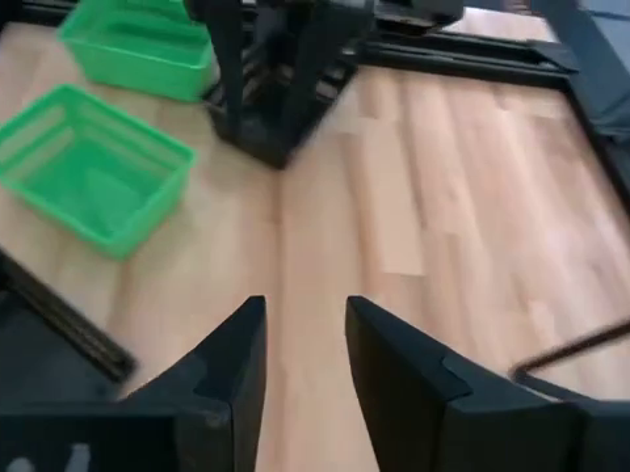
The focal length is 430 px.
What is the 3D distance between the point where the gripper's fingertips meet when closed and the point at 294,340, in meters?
0.245

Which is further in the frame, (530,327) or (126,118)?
(530,327)

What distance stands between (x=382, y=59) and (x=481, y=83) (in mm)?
138

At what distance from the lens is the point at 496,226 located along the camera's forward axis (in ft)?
1.507

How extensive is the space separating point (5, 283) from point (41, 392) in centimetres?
8.8

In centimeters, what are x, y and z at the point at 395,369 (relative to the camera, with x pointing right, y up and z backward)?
(1.4, -2.3, -7.7)

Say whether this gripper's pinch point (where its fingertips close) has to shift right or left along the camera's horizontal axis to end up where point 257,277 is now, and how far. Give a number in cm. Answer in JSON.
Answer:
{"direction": "left", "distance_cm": 4.9}

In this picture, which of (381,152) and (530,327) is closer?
(530,327)

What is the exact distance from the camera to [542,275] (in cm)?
43.7

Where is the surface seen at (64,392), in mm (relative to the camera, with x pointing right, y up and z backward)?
(-176, -111, -284)

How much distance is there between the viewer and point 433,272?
411 millimetres

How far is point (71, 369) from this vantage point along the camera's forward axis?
293 mm

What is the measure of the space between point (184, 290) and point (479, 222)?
0.995 ft

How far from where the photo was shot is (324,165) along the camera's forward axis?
1.491ft

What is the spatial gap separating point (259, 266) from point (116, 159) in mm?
176

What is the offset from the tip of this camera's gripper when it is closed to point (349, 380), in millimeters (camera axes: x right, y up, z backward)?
(27, -94, -228)

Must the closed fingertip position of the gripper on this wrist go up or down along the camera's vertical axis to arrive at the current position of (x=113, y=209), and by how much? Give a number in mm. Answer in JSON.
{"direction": "up", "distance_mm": 44}

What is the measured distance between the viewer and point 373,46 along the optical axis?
57.0 cm

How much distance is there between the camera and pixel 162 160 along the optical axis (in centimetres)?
37.4

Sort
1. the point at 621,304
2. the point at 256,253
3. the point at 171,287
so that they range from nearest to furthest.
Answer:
the point at 171,287
the point at 256,253
the point at 621,304

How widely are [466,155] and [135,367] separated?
419mm

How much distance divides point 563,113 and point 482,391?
2.090 ft

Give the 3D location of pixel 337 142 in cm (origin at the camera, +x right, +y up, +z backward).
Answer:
(2.4, 10.3, -47.8)

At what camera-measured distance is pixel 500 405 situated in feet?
0.195

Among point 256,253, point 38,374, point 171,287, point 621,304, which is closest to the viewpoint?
point 38,374

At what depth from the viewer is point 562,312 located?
41.8 cm

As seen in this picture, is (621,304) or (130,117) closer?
(130,117)
